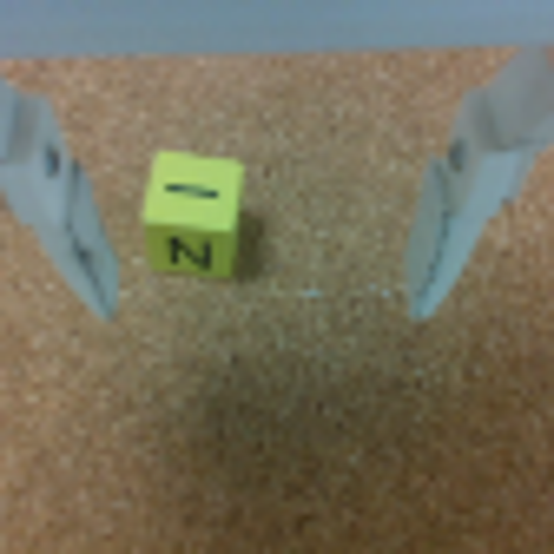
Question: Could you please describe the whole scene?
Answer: A yellow-green cube with dark markings sits on a speckled brown surface that looks like cork. Two pale gripper fingers reach in from the left and right sides, and a bluish-grey band runs across the top of the view.

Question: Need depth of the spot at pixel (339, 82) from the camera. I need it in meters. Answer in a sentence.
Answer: The spot at pixel (339, 82) sits about 0.345 m away.

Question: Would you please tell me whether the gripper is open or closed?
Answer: The gripper is open.

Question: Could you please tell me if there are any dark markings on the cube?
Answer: Yes, the cube has dark markings on its visible faces.

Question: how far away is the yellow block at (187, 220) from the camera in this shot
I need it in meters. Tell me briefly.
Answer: Maybe 0.254 m.

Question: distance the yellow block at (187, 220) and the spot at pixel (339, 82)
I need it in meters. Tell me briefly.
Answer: Close to 0.134 m.

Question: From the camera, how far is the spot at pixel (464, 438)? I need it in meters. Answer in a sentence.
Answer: Its depth is about 0.263 m.

